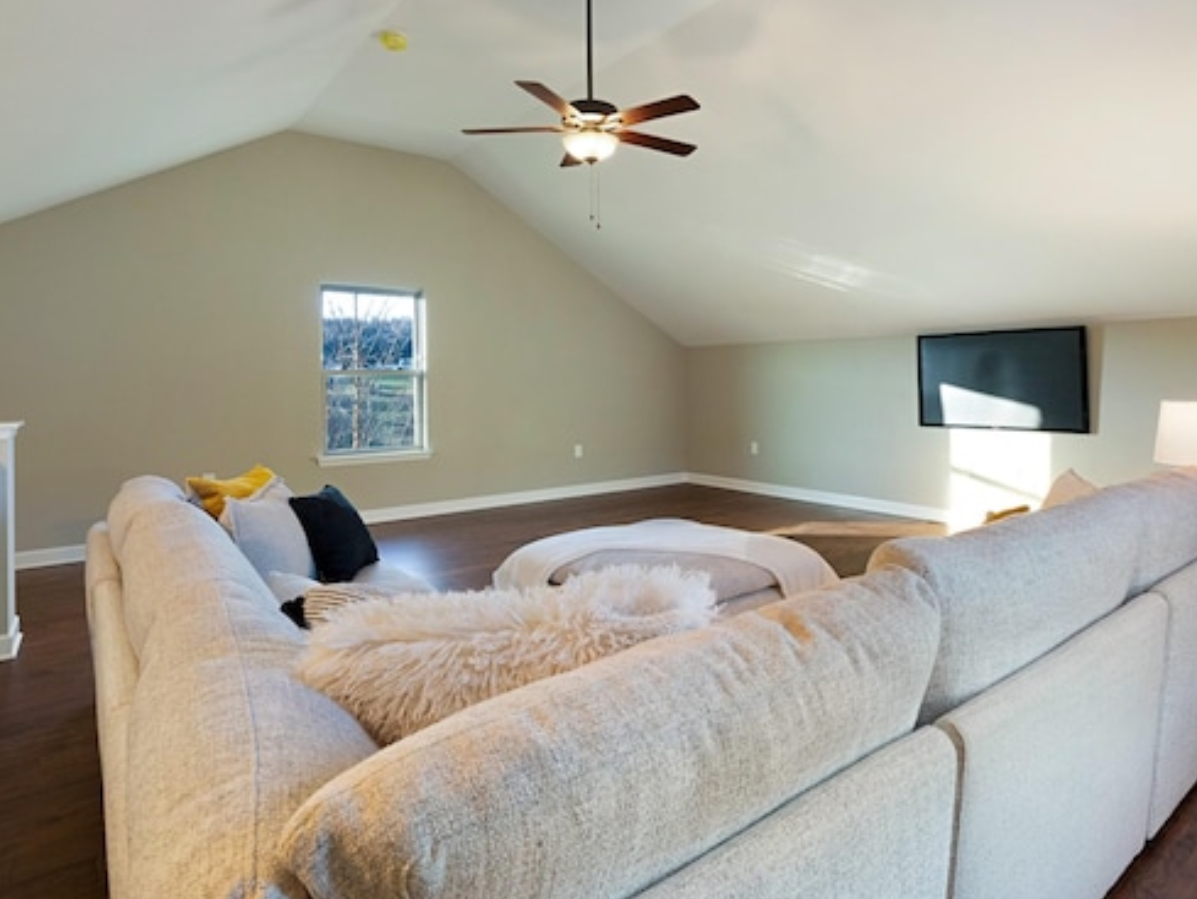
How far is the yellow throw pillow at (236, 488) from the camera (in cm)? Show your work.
Opposite edges: (189, 492), (276, 477)
Physical size ≈ 33.4 cm
Apparent size = sqrt((276 - 189)^2 + (492 - 477)^2) = 88 px
Focal length ≈ 740 px
Depth = focal length * physical size / apparent size = 740 * 33.4 / 88 = 280.9 cm
